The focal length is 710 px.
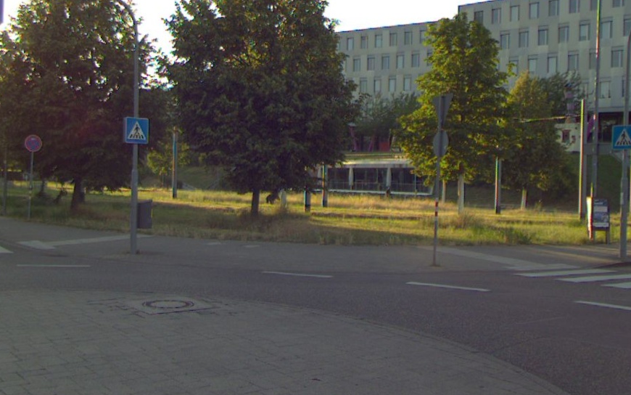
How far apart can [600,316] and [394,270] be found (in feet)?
18.3

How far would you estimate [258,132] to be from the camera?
74.8 feet

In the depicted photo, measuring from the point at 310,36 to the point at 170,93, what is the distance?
6.15 m

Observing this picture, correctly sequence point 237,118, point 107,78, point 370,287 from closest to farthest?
1. point 370,287
2. point 237,118
3. point 107,78

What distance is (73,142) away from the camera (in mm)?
28196

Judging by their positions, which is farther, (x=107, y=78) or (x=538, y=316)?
(x=107, y=78)

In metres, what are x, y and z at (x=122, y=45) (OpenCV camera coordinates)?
(-8.55, -6.46, 30.73)

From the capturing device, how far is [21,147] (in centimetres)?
2718

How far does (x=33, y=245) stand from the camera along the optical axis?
1789 cm

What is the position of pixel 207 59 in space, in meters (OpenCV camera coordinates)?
(-3.64, -4.43, 23.66)

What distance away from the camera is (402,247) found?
18.6 metres

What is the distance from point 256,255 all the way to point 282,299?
632 centimetres

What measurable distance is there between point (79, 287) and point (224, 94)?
493 inches

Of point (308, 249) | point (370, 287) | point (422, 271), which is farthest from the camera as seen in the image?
point (308, 249)

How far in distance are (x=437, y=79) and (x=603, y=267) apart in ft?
53.4

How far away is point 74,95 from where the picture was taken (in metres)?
27.3

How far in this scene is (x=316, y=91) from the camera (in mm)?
25289

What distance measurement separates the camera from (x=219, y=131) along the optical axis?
883 inches

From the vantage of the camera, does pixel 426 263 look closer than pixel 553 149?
Yes

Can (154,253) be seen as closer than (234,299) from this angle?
No

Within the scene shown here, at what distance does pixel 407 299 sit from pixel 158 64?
55.6ft

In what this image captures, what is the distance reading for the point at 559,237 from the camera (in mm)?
22614

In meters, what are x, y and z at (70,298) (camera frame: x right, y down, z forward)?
(-3.27, 1.29, 9.33)
